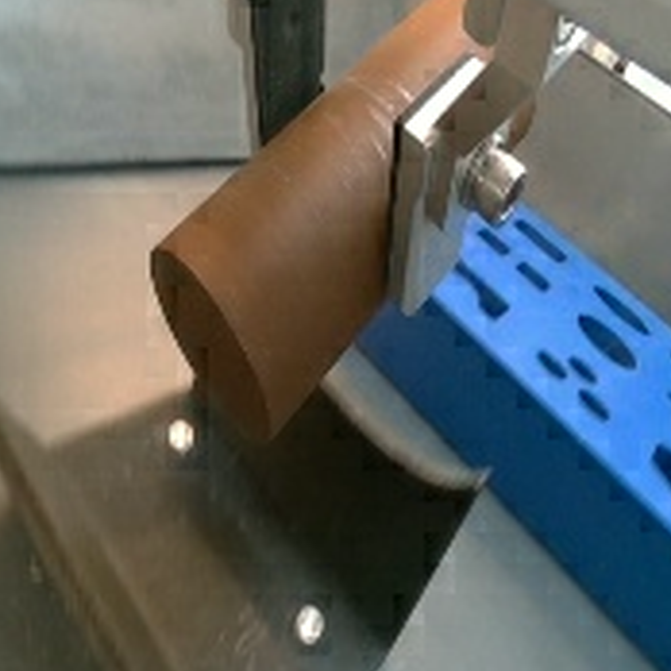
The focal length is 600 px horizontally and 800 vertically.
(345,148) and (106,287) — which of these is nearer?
(345,148)

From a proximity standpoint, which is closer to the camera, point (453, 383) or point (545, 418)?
point (545, 418)

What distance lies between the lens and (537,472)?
31.1 cm

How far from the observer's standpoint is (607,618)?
0.994 feet

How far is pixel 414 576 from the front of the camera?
213 millimetres

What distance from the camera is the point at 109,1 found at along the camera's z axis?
1.230 ft

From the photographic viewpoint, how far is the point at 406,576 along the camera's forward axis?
0.704ft

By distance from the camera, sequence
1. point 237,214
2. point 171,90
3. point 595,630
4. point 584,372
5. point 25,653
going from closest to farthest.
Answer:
point 237,214 → point 25,653 → point 595,630 → point 584,372 → point 171,90

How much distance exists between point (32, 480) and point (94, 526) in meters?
0.038

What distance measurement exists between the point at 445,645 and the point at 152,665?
0.418 feet

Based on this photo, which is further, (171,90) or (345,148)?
(171,90)

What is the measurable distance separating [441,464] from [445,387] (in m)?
0.032

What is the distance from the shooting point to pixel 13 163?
320 mm

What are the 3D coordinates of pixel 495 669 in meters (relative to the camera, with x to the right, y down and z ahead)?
(0.066, 0.104, 0.252)

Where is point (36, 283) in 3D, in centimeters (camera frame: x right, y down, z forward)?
(-14.1, -1.8, 27.8)

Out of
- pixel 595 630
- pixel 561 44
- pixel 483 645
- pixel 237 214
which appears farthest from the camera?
pixel 595 630

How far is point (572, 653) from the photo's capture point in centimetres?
27.7

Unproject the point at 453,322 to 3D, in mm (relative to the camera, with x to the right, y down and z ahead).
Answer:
(63, -6, 323)

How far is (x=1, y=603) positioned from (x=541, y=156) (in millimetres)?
542

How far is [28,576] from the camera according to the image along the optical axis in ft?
0.631

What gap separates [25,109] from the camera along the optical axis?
326 millimetres

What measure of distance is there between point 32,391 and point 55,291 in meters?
0.055

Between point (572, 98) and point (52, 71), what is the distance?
45.9cm
